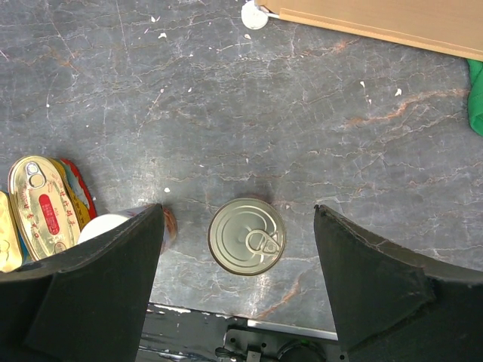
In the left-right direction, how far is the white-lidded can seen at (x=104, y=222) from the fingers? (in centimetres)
12.2 centimetres left.

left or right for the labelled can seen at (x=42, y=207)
Left.

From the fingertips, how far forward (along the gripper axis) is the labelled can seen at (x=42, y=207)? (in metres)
Approximately 0.117 metres.

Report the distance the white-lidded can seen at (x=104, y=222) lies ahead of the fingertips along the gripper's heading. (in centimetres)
Approximately 5.7 centimetres.

